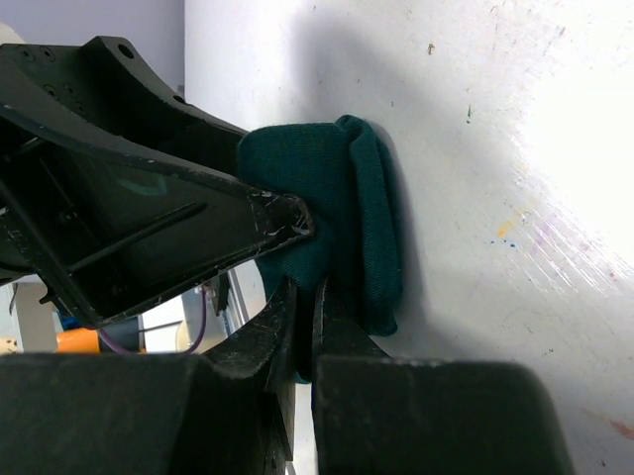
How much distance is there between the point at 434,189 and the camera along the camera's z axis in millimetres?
116

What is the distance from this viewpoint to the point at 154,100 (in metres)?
0.17

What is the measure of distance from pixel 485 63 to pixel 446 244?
0.160ft

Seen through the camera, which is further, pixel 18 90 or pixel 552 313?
pixel 18 90

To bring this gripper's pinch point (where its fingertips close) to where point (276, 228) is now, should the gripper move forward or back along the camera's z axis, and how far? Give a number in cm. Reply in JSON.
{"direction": "back", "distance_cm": 2.0}

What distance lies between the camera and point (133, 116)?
0.17 metres

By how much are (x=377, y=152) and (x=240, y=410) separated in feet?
0.33

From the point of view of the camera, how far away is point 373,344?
8.2 cm

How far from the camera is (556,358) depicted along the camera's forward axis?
0.09 metres

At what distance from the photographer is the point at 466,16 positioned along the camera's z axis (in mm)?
98

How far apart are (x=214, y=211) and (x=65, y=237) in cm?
5.1

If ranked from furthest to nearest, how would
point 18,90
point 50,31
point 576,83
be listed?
point 50,31 > point 18,90 > point 576,83

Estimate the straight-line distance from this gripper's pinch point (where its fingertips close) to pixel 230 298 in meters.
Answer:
0.29

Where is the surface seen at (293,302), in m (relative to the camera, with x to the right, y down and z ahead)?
(-0.009, 0.020, 0.114)

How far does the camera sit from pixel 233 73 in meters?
0.31

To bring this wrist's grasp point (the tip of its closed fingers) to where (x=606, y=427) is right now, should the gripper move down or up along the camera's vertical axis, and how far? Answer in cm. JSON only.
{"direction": "down", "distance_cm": 2.0}

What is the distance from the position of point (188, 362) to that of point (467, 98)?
0.10 metres

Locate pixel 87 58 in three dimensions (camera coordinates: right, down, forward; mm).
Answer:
(-105, -78, 170)

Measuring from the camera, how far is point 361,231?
5.45 inches

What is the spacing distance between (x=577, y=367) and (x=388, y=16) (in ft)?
0.37

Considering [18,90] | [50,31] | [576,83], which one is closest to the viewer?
[576,83]

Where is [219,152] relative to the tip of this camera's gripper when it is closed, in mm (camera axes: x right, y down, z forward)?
(-42, -56, 26)

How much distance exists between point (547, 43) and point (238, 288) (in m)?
0.34

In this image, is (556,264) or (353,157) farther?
(353,157)

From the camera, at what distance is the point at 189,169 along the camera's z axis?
12.3 cm

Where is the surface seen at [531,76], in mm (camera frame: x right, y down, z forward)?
(45, -35, 84)

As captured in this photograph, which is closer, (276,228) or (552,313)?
(552,313)
